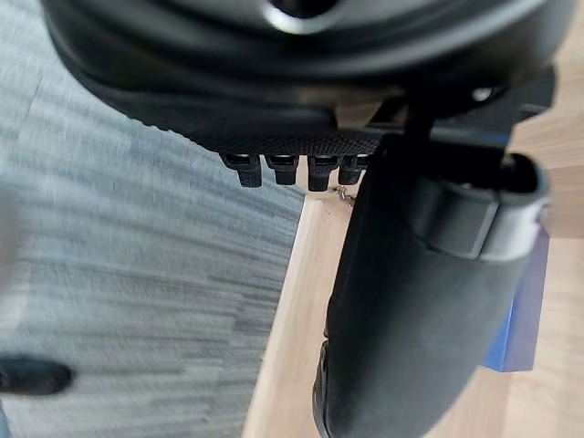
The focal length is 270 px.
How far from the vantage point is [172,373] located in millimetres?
604

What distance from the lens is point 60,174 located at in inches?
18.82

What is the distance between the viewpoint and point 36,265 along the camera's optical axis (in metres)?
0.461

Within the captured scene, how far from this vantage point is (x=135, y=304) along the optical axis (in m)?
0.556

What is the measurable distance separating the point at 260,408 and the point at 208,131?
81.5 centimetres

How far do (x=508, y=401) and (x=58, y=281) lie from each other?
916 mm

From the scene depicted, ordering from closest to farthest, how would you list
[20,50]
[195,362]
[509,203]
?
[509,203] → [20,50] → [195,362]

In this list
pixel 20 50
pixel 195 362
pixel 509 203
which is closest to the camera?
pixel 509 203

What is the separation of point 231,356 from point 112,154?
20.55 inches

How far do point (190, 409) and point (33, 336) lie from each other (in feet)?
1.150

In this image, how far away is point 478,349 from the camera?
5.3 cm

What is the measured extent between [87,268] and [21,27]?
0.420 metres

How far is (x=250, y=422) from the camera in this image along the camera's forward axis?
0.718 m

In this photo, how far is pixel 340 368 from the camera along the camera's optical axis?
2.38 inches

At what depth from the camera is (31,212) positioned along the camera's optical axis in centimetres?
45.5

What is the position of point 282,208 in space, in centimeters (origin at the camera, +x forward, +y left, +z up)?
(76.7, 6.1, 6.8)

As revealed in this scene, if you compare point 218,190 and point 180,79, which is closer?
point 180,79

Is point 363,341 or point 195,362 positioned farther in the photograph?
point 195,362

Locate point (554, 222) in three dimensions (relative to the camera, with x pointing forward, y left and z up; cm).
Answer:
(51.4, -47.1, 2.0)

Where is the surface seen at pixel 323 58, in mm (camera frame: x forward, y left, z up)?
(43, -3, 27)

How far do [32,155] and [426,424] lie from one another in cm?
64.6

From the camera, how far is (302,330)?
756mm
